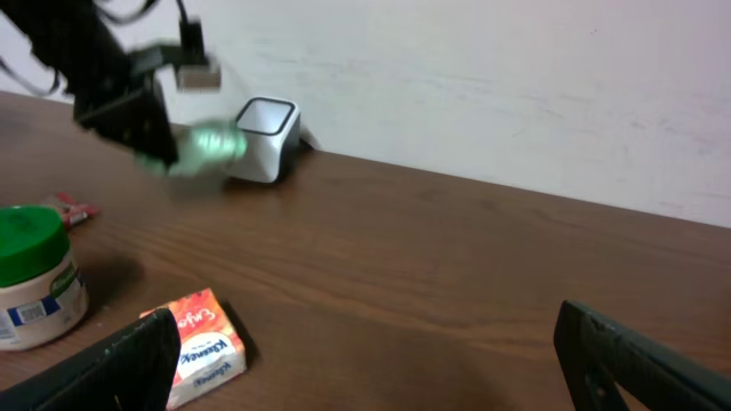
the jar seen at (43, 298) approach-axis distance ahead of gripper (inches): 4.8
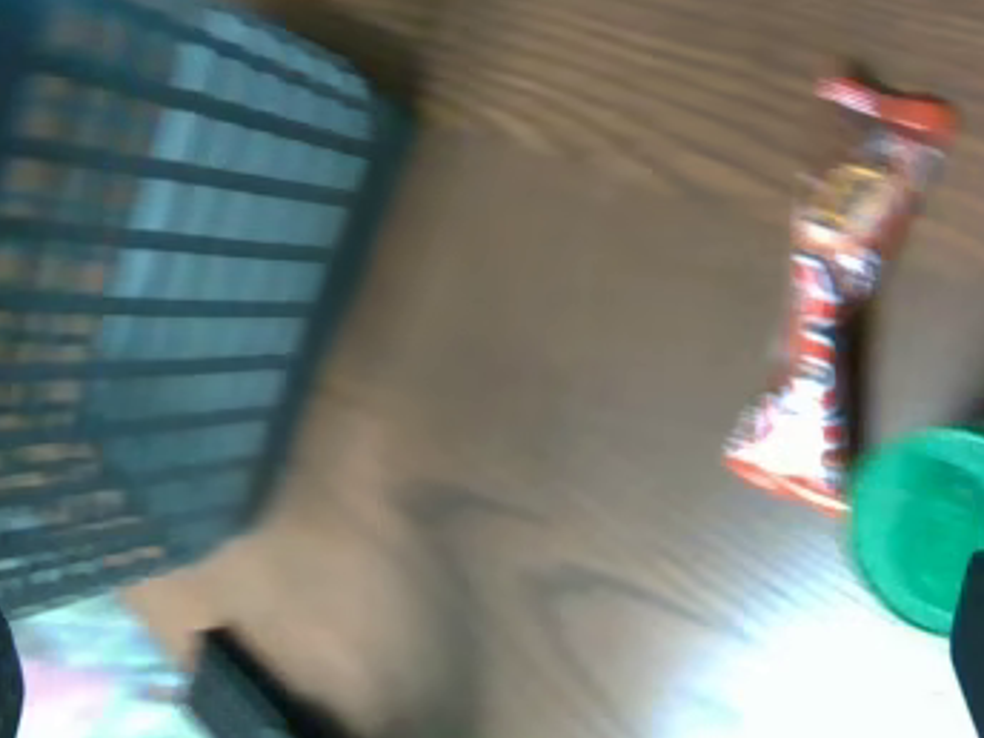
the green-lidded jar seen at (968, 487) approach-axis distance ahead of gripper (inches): 6.4
